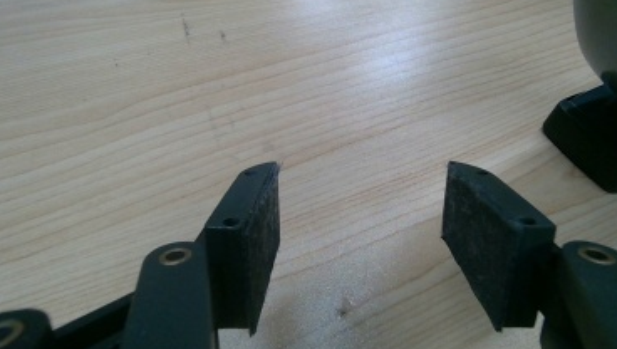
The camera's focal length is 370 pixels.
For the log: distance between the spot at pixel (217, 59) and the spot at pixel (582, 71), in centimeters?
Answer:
Around 21.1cm.
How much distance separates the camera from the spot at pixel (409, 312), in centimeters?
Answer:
The spot at pixel (409, 312) sits about 12.2cm away.
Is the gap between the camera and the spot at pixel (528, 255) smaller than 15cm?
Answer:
yes
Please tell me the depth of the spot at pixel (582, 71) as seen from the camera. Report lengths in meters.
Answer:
About 0.198m from the camera.
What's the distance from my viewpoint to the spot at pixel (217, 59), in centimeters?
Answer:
Maybe 21.5cm.
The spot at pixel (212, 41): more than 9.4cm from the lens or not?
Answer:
yes
